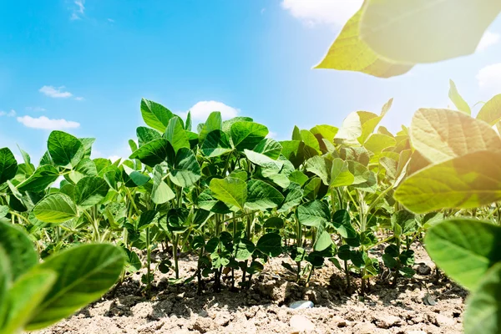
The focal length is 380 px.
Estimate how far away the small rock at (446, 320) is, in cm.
132.6
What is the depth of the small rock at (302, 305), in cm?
145.1
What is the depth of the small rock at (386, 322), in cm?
131.5
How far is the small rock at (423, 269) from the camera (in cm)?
193.9
